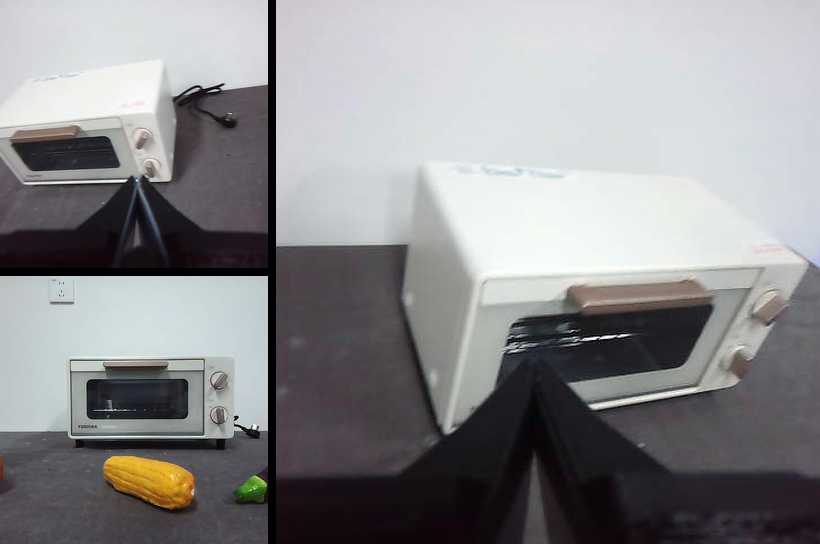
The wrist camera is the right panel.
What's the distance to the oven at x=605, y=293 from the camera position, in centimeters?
41.5cm.
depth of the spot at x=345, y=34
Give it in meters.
0.588m.
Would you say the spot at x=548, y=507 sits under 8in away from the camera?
Yes.
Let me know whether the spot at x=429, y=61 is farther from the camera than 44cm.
Yes.
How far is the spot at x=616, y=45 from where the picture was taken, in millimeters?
728mm.
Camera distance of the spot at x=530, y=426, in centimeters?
11.2cm.
